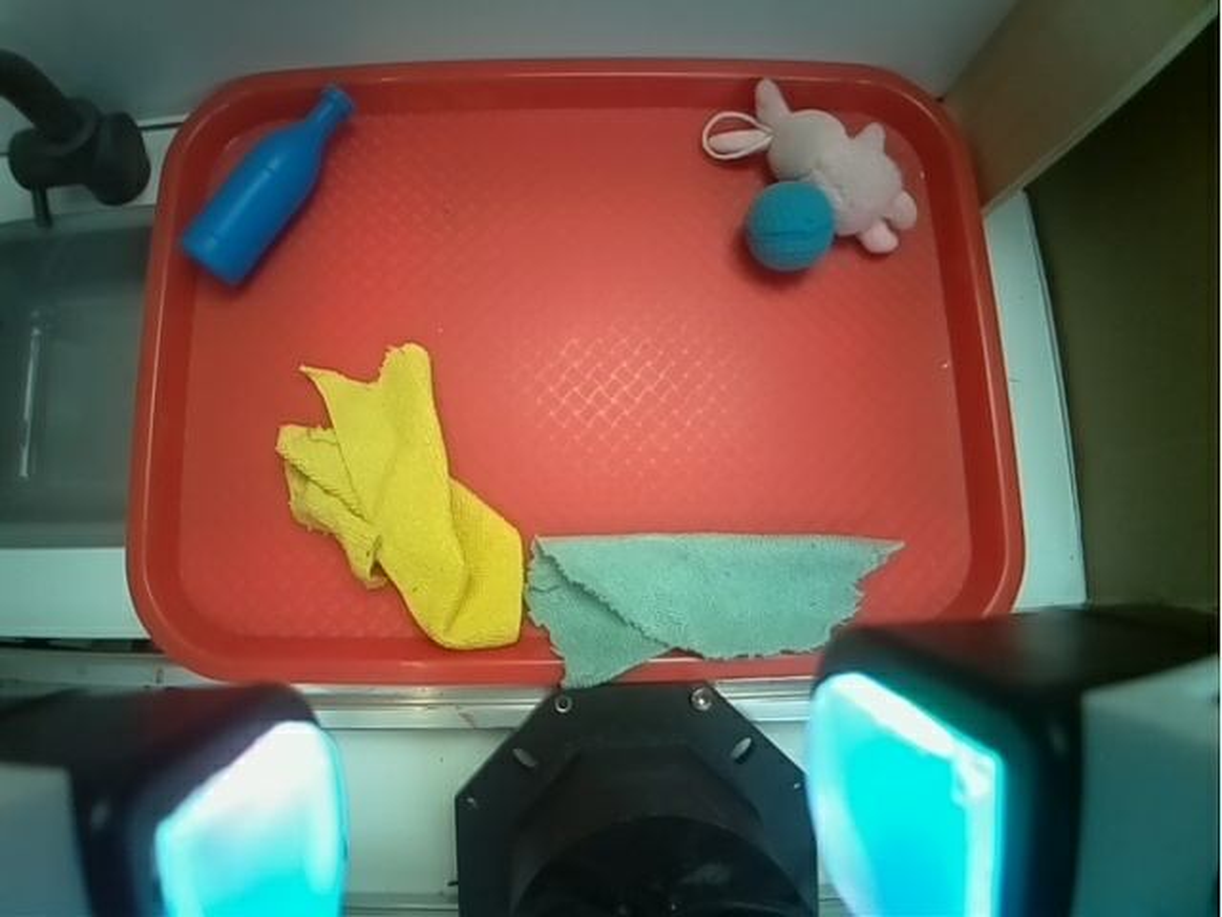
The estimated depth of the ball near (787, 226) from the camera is 0.28 m.
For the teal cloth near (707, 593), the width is 0.05 m.
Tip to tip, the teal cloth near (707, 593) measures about 0.15 m.
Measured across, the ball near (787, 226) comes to 0.04 m.
